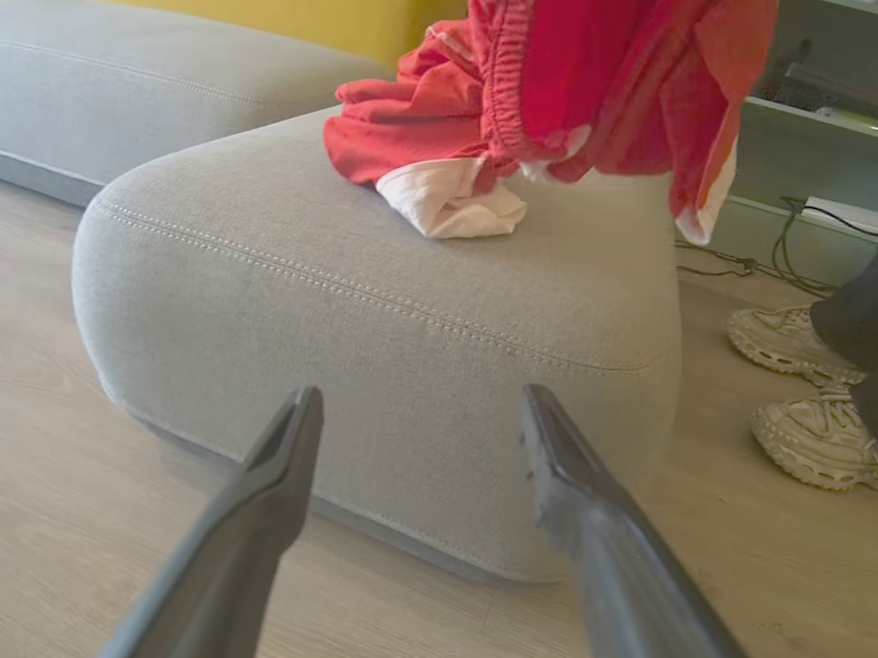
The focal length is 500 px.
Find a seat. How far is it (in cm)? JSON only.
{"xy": [420, 397], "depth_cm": 38.1}
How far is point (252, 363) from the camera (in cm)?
42.2
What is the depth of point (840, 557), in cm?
66.3
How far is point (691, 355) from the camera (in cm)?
100.6
